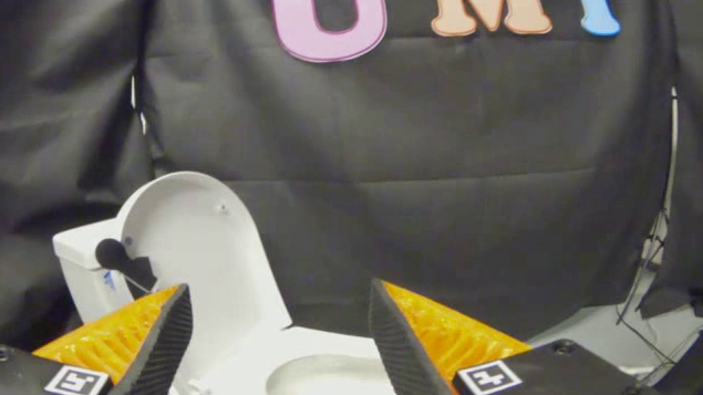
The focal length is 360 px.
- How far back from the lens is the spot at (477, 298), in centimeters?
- 87.3 centimeters.
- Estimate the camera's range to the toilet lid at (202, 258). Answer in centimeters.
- 60.4 centimeters.
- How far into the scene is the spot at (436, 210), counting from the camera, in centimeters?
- 82.2 centimeters.
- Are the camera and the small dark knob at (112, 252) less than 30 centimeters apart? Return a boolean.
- False
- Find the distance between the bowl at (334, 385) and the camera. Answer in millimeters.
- 548 millimeters.
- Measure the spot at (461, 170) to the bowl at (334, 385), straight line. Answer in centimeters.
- 56.7 centimeters.
